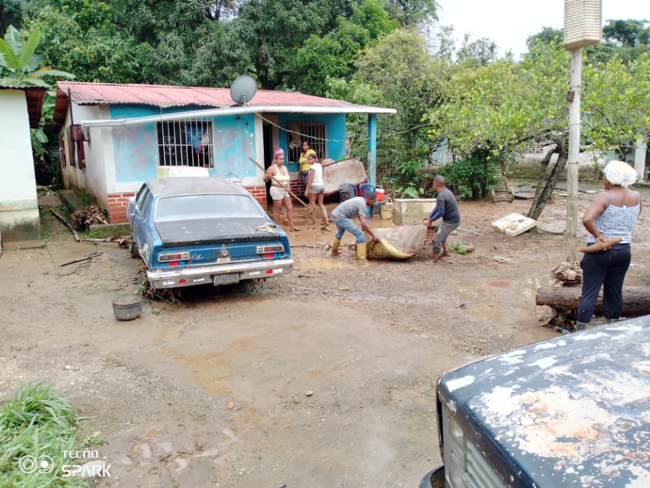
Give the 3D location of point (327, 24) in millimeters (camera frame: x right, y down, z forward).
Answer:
(89, -8599, 20953)

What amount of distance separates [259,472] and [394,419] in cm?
118

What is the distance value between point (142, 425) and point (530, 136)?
9016 mm

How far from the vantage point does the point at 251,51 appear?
1955cm

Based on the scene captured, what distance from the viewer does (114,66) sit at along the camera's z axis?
757 inches

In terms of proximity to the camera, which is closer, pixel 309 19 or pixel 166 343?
pixel 166 343

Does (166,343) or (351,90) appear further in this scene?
(351,90)

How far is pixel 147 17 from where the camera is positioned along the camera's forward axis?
19.2 m

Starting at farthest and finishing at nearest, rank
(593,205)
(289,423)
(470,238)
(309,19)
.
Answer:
1. (309,19)
2. (470,238)
3. (593,205)
4. (289,423)

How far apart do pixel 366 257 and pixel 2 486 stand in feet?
22.7

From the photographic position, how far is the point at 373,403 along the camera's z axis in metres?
4.41

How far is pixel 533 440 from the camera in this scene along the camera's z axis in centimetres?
192

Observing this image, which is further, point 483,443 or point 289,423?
point 289,423

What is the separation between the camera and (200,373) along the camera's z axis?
4961mm

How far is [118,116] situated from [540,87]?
842cm

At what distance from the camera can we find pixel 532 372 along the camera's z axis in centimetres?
233

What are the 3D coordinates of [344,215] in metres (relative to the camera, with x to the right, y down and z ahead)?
(0.32, -0.47, 8.98)

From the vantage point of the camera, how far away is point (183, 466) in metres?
3.58

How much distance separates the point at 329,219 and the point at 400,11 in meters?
14.0

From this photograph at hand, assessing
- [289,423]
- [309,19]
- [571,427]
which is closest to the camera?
[571,427]

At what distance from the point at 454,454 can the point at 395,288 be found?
5.55 metres

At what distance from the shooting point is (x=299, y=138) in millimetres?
15164

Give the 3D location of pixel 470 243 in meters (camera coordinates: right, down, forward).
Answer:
(2.94, -0.02, 10.82)
